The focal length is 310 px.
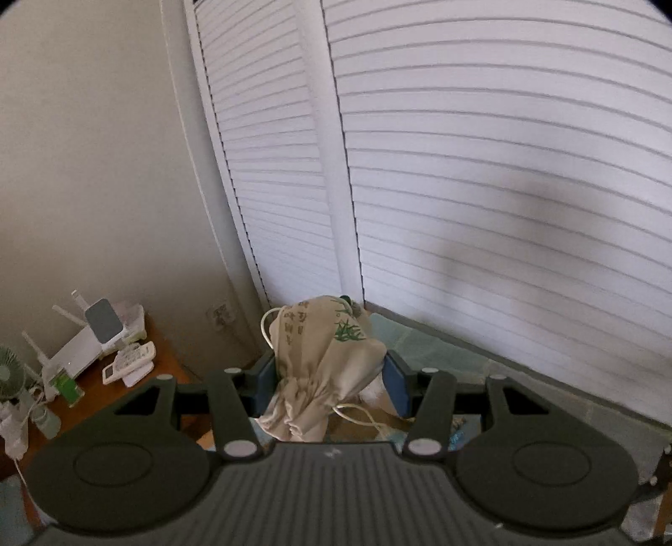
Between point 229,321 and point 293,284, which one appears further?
point 229,321

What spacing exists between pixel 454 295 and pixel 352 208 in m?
0.18

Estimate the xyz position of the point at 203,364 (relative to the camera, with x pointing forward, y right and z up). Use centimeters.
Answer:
(91.8, -41.3, -26.1)

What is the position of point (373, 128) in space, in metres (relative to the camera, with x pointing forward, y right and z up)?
(0.344, 0.049, 0.186)

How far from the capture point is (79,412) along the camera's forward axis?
1.397 feet

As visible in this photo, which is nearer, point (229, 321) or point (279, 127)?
point (279, 127)

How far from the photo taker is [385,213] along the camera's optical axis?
1.325ft

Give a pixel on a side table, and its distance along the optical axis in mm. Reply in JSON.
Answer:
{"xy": [105, 397], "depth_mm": 461}

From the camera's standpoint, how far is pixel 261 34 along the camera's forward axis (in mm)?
399

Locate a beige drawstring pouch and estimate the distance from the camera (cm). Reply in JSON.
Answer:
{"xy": [326, 349], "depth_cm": 13.7}

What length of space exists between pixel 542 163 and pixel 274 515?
31.4 cm

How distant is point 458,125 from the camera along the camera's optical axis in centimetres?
27.0

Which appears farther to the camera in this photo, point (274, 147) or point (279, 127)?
point (274, 147)

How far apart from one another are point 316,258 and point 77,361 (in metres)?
0.59

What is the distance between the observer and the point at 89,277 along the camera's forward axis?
1.932ft

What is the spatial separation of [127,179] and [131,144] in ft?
0.28

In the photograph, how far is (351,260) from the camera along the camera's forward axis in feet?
1.62

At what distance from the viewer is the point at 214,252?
84.2 centimetres

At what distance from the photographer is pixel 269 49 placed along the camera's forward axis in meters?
0.41
